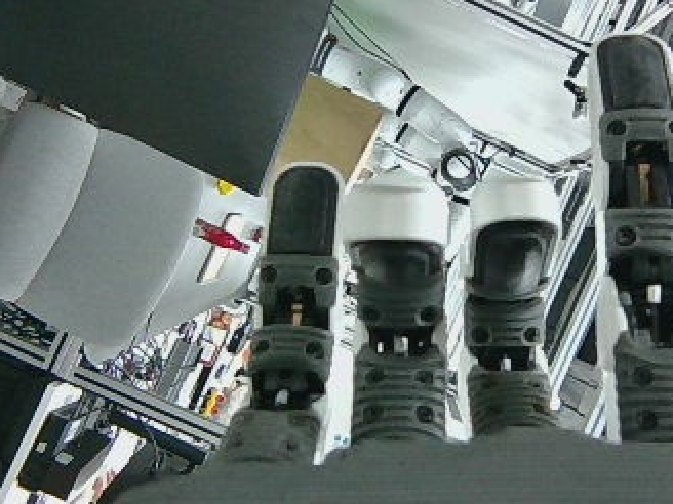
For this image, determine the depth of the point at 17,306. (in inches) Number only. 82.3
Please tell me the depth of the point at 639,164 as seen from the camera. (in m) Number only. 0.185
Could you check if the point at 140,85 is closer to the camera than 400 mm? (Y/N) N
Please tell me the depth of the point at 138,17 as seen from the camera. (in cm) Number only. 78.0
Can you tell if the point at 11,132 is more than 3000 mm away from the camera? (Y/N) N
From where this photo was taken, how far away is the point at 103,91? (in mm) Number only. 823
